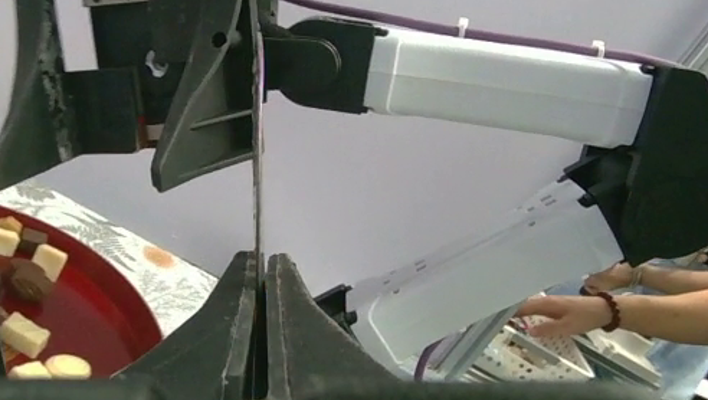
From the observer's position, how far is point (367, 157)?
787 mm

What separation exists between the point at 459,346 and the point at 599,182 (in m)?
0.324

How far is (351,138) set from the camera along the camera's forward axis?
2.551 ft

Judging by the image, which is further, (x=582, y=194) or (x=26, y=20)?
(x=582, y=194)

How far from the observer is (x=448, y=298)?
1.545ft

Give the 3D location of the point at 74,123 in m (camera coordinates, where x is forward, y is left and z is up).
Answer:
(0.349, 0.166, 0.046)

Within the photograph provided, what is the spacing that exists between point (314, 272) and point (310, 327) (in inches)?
29.25

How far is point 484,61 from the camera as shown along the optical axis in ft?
1.375

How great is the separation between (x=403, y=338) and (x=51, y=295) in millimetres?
317

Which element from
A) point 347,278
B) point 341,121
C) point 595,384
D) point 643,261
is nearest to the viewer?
point 595,384

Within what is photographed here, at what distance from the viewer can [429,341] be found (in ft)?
1.567

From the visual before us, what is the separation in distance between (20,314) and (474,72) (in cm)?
41.0

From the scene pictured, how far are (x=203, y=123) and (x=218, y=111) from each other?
0.017 m

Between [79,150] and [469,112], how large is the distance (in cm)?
25.4

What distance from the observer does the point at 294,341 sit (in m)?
0.091

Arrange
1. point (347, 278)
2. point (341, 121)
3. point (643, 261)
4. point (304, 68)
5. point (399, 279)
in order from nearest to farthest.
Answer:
point (304, 68) < point (643, 261) < point (399, 279) < point (341, 121) < point (347, 278)

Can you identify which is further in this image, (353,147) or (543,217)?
(353,147)

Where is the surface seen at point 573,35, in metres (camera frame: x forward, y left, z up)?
(0.762, -0.256, 0.195)

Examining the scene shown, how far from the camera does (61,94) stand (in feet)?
1.107

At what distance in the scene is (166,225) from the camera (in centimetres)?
79.4

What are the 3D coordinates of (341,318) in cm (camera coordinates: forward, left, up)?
(48.1, 1.1, -9.1)

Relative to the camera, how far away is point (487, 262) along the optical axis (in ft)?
1.526

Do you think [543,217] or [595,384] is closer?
[595,384]
